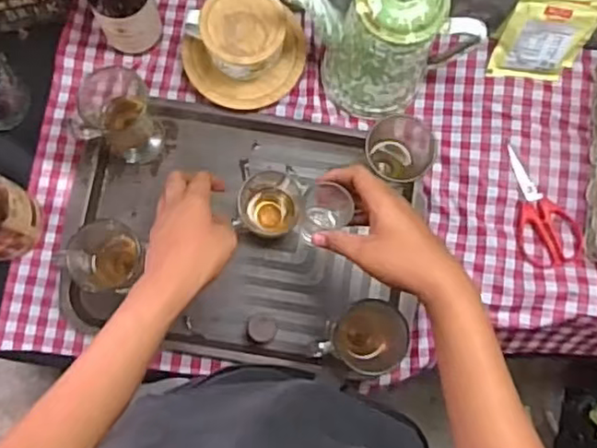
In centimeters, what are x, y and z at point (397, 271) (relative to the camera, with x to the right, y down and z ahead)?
(8.2, 3.9, 53.9)

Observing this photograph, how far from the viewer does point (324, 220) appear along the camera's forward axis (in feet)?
2.058

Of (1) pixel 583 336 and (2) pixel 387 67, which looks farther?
(1) pixel 583 336

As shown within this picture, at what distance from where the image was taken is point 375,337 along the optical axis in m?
0.733

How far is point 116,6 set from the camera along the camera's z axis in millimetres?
716

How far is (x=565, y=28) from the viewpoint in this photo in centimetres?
74.5

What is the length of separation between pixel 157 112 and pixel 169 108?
0.63 inches

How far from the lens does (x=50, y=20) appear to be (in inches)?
31.83

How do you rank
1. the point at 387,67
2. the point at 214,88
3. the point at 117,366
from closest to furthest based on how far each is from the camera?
1. the point at 117,366
2. the point at 387,67
3. the point at 214,88

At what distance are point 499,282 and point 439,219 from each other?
4.05 inches

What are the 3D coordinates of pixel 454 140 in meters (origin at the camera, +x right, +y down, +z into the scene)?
(0.195, -0.105, 0.810)

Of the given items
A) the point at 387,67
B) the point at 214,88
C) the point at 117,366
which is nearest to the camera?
the point at 117,366

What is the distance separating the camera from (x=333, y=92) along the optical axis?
2.654 ft

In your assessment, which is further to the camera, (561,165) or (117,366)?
(561,165)

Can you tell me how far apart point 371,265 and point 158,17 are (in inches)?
18.48

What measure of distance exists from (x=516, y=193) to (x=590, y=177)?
9.4cm

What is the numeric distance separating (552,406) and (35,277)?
115.6 cm

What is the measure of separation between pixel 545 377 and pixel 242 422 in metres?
1.244

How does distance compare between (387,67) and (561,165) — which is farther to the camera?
(561,165)

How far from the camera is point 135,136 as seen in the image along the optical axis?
0.752 metres

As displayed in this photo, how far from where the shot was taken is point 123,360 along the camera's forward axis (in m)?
0.490

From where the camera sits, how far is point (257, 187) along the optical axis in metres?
0.778

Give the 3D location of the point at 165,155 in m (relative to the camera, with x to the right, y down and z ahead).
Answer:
(-0.169, -0.087, 0.802)
